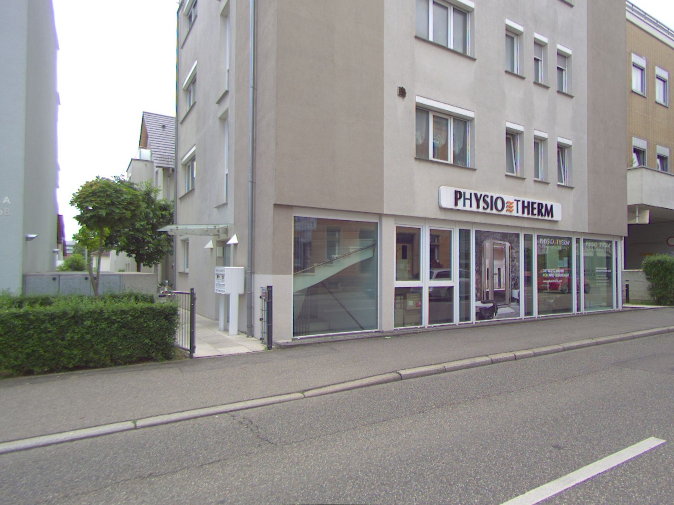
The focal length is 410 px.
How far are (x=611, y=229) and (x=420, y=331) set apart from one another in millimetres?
9763

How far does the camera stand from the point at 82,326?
5.83 meters

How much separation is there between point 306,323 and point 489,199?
18.6 ft

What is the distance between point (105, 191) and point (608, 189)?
49.8 ft

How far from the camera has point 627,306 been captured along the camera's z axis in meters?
13.9

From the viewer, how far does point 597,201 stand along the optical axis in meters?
14.0

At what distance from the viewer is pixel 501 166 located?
11.3m

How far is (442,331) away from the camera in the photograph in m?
8.85

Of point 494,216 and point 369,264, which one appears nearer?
point 369,264

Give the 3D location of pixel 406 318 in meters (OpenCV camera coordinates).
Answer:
(1.65, 1.50, 9.85)

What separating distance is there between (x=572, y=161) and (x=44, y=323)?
1425cm

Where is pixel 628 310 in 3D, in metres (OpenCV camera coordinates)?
(8.91, 1.72, 12.76)

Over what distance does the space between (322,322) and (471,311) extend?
3.91 meters

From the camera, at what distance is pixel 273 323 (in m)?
7.82

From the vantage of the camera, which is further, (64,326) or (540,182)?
(540,182)

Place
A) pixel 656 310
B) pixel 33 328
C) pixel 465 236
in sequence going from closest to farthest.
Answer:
pixel 33 328 → pixel 465 236 → pixel 656 310

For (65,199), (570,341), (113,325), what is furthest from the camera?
(570,341)

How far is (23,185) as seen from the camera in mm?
9821

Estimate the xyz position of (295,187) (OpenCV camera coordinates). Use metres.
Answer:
(-0.81, -1.22, 8.04)

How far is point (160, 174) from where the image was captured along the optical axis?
2333 cm

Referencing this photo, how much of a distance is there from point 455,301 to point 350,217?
3.61 m

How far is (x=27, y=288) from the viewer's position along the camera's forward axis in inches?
373

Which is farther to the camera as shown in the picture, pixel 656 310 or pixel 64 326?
pixel 656 310
